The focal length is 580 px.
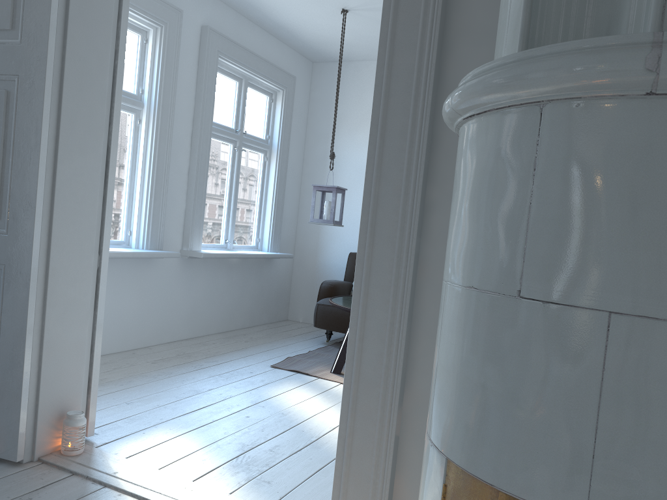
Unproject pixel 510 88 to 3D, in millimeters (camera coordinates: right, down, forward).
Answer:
(284, -276, 927)

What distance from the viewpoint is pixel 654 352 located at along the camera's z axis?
2.69ft

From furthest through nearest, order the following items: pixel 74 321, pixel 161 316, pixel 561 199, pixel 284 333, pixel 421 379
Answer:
pixel 284 333, pixel 161 316, pixel 74 321, pixel 421 379, pixel 561 199

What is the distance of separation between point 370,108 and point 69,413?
175 inches

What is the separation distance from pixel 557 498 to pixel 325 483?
1.61 meters

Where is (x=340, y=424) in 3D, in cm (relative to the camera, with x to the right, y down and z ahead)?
(2, 47, 167)

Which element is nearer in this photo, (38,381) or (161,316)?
(38,381)

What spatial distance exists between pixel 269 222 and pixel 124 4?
3.40 m

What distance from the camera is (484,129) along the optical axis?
1.03 m

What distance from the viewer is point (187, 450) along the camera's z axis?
2.54 m

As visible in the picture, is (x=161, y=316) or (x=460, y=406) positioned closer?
(x=460, y=406)

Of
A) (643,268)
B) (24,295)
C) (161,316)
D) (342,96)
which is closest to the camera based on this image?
(643,268)

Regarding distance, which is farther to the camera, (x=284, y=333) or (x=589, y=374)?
(x=284, y=333)

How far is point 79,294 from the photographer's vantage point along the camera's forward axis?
239 cm

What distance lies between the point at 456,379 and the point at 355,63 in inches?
215

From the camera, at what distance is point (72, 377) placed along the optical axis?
2.41 metres

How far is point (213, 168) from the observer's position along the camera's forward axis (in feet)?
16.5

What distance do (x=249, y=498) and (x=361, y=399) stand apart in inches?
32.2

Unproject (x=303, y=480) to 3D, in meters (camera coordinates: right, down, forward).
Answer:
(-0.12, 0.90, 2.35)

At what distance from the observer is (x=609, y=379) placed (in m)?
0.84

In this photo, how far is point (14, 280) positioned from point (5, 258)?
9cm

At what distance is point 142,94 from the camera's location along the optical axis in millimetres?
4150

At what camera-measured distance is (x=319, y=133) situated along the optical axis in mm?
6202
